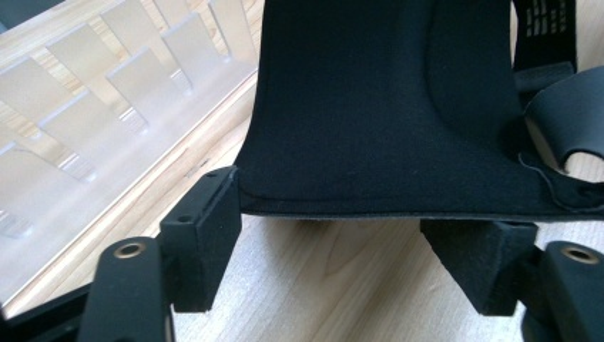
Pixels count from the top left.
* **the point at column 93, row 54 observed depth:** 8.0 inches
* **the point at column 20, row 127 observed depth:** 7.4 inches
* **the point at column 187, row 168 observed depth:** 8.0 inches
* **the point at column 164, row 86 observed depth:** 7.3 inches
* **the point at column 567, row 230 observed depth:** 5.9 inches
